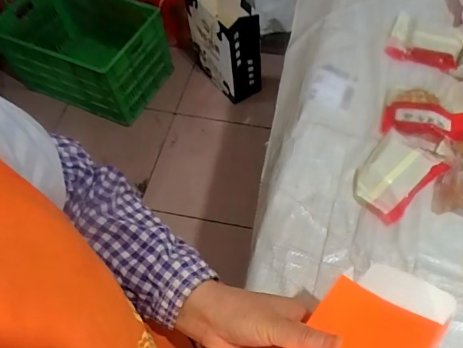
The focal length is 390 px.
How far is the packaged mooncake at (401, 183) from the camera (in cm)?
53.5
